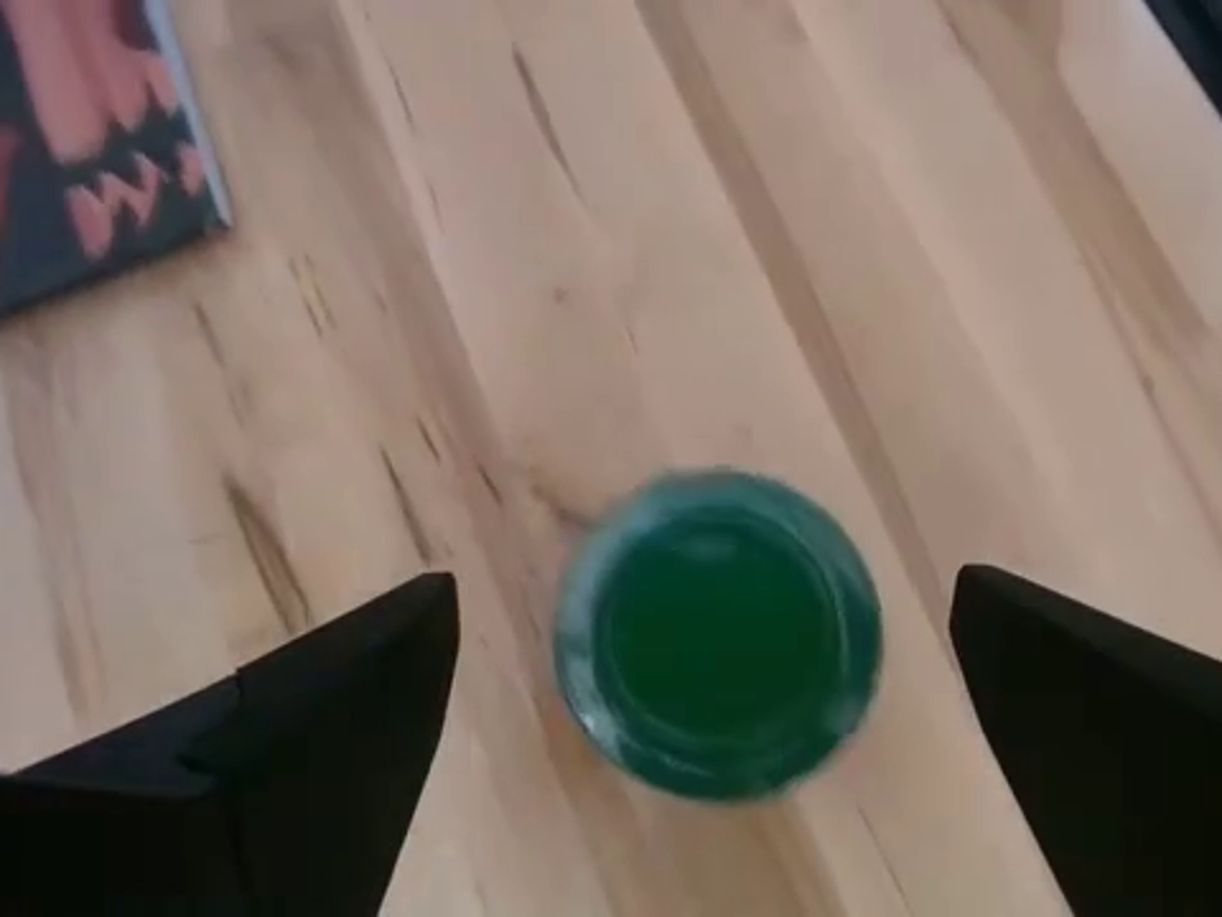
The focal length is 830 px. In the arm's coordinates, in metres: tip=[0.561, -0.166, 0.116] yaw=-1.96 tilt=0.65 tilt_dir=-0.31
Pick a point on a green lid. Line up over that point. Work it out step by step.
Green lid: pixel (716, 622)
Going straight down, the gripper lands at: (716, 611)
Gap right in the image ≈ -0.001 m
Gap up in the image ≈ -0.001 m
Image right, in the arm's axes = (cos(yaw), sin(yaw)) = (cos(-1.96), sin(-1.96)) = (-0.379, -0.925)
Image up, in the arm's axes = (-sin(yaw), cos(yaw)) = (0.925, -0.379)
Move = gap right · image right + gap up · image up = -0.001 · (-0.379, -0.925) + (-0.001) · (0.925, -0.379) = (-0.001, 0.001) m
Goal = tip + move = (0.561, -0.166) + (-0.001, 0.001) = (0.560, -0.165) m
Distance to move = √((-0.001)² + 0.001²) = 0.001 m
Lined up to begin with (within 0.02 m)? 0.001 < 0.02, so yes
